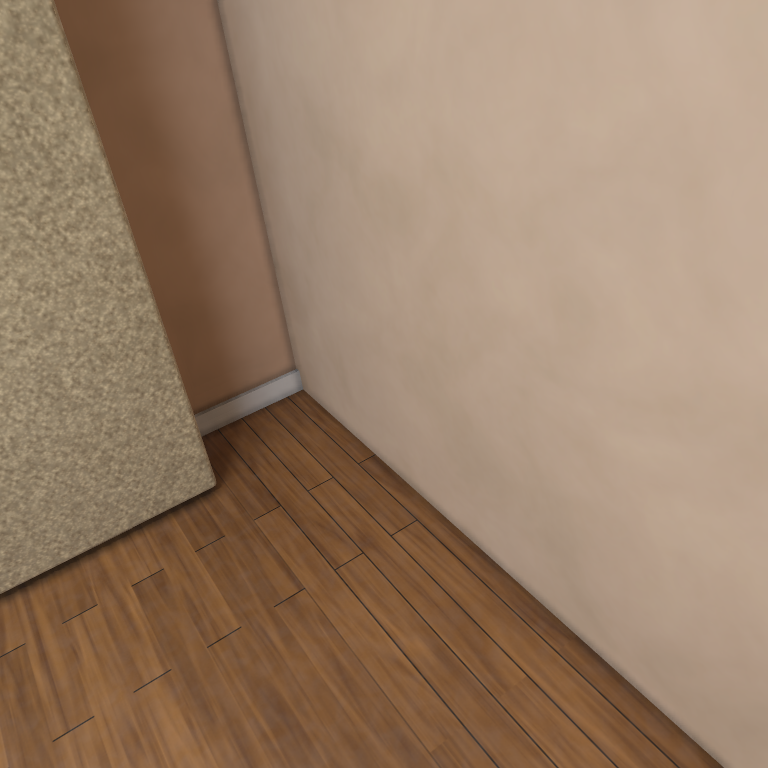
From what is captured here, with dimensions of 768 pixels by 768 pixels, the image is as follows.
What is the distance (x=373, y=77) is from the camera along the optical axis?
5.273ft

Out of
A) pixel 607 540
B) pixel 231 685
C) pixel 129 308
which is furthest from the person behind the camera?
pixel 129 308

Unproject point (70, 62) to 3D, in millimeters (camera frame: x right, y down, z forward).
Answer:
(-767, -787, 1653)

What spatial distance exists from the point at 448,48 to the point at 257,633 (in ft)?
5.33

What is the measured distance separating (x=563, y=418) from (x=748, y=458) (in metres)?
0.44

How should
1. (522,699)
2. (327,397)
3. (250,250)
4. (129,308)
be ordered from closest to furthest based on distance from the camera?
(522,699) → (129,308) → (250,250) → (327,397)

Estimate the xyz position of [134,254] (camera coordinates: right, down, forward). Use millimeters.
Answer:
(-718, -373, 1945)

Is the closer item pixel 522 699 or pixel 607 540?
pixel 607 540

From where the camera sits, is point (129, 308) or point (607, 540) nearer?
point (607, 540)

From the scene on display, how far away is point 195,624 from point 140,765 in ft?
1.34

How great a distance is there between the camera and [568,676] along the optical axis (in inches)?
70.27

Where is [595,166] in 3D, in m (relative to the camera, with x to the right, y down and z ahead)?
(0.368, -0.378, 1.174)

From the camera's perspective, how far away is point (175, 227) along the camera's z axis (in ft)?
7.77

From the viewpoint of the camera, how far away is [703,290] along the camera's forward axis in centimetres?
109.6

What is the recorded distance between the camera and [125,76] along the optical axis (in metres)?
2.07

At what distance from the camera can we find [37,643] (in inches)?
80.31

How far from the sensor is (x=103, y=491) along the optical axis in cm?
222.4

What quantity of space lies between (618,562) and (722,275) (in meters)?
0.79

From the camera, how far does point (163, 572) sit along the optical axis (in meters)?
2.21

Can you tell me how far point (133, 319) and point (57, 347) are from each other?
0.734ft

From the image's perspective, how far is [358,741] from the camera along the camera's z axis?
1703mm

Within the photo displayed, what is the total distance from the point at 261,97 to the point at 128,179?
1.677ft

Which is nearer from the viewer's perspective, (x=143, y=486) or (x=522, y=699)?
(x=522, y=699)
